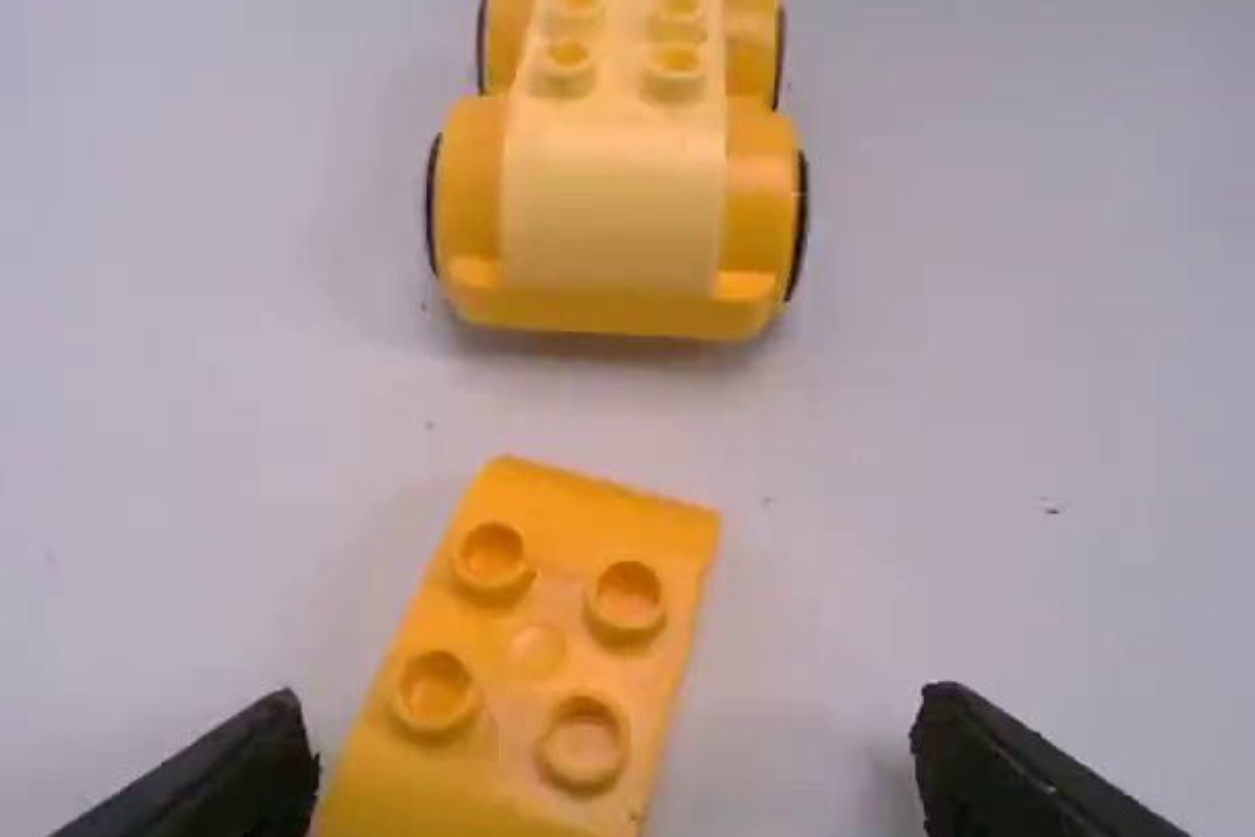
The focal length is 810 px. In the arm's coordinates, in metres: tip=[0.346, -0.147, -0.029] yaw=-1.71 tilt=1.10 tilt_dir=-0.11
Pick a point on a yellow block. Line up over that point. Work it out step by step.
Yellow block: at (489, 792)
Going straight down, the gripper lands at: (614, 732)
Gap right in the image ~ -0.013 m
Gap up in the image ~ -0.010 m
Image right, in the arm's axes = (cos(yaw), sin(yaw)) = (cos(-1.71), sin(-1.71)) = (-0.139, -0.990)
Image up, in the arm's axes = (-sin(yaw), cos(yaw)) = (0.990, -0.139)
Move = gap right * image right + gap up * image up = -0.013 * (-0.139, -0.990) + (-0.010) * (0.990, -0.139) = (-0.008, 0.014) m
Goal = tip + move = (0.346, -0.147) + (-0.008, 0.014) = (0.338, -0.133) m
Length of the move = sqrt((-0.008)**2 + 0.014**2) = 0.016 m
Already lined up (within 0.02 m)? 0.016 < 0.02, so yes
